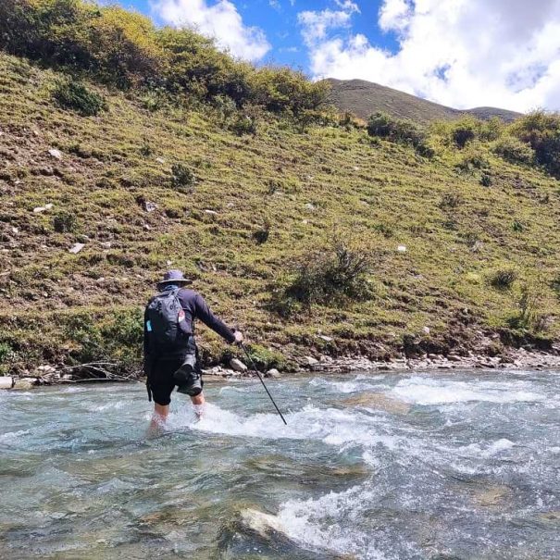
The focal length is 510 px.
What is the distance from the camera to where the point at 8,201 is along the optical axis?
56.9 feet

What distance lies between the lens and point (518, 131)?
47.8m

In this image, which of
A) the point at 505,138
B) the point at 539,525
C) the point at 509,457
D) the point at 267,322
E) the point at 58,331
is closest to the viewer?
the point at 539,525

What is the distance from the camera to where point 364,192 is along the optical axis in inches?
1122

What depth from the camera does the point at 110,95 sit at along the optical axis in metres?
29.3

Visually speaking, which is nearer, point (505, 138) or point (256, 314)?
point (256, 314)

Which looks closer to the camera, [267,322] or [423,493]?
[423,493]

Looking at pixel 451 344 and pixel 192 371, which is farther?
pixel 451 344

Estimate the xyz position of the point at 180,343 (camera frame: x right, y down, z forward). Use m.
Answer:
(-1.37, 0.88, 7.12)

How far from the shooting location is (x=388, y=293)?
1844cm

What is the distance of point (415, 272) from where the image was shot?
68.2ft

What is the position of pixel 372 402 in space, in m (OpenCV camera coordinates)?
(1.69, 2.23, 9.38)

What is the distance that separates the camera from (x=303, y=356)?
46.1ft

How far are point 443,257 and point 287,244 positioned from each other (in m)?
7.45

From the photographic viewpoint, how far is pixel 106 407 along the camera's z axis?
347 inches

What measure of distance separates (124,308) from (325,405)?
6523 mm

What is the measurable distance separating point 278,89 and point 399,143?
987 centimetres

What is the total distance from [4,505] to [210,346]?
27.6ft

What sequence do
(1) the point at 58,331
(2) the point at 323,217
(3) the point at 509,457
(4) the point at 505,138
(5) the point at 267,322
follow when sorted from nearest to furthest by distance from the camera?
(3) the point at 509,457 < (1) the point at 58,331 < (5) the point at 267,322 < (2) the point at 323,217 < (4) the point at 505,138

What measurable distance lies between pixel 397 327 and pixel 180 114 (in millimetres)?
20818

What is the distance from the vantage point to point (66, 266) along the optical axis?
593 inches

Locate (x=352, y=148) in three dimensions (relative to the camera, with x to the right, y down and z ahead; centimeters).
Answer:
(490, -893, 3494)

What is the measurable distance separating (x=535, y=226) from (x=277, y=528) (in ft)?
98.3
